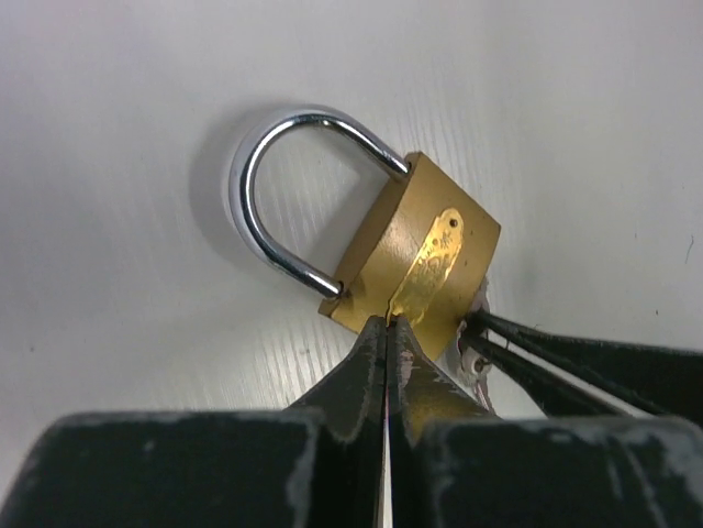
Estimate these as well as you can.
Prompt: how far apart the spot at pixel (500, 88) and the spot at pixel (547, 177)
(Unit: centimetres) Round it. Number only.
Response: 5

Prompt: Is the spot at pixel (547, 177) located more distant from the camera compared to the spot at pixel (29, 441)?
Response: yes

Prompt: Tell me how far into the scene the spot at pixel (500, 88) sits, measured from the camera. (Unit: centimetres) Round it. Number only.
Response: 19

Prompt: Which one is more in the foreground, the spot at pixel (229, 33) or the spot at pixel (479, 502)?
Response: spot at pixel (479, 502)

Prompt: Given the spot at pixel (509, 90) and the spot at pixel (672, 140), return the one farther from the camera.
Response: spot at pixel (672, 140)

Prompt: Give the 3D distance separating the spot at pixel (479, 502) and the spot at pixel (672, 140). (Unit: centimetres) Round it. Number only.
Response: 29

